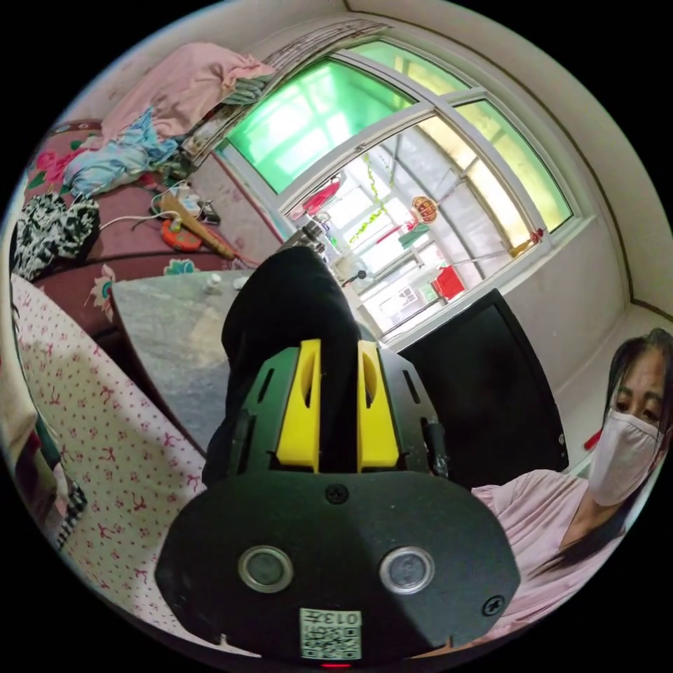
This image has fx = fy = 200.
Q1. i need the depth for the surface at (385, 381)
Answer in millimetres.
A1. Roughly 91 mm.

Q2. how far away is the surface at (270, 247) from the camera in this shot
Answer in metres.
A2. Around 0.810 m.

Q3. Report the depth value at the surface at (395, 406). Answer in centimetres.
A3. 7.9 cm.

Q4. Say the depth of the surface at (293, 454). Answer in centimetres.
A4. 6.2 cm, roughly.

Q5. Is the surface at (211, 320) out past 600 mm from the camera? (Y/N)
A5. N

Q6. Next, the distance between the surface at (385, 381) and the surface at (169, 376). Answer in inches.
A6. Around 17.0 in, point to point.

